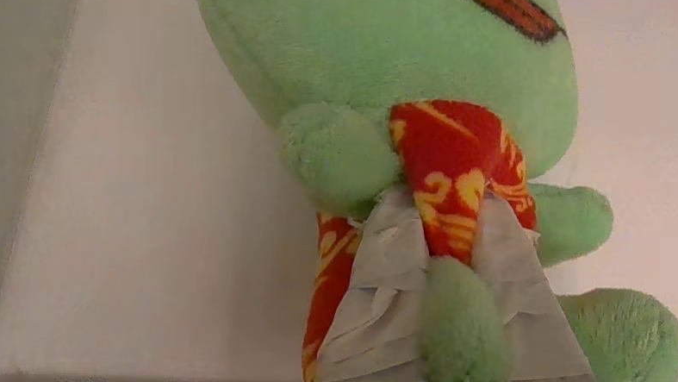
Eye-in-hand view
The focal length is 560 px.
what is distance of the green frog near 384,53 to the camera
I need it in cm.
13.6 cm
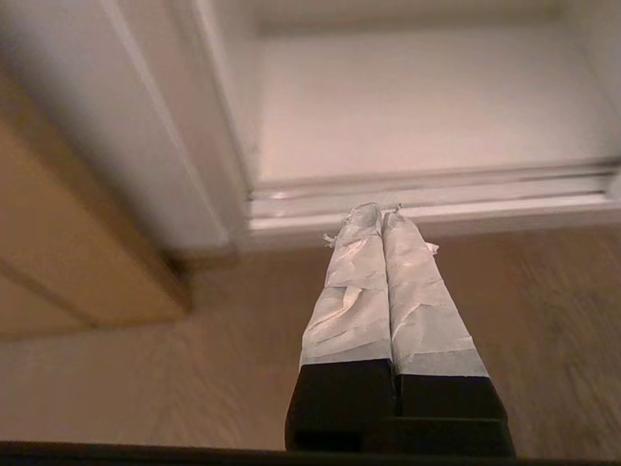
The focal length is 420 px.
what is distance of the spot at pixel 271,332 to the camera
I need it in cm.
69.6 cm
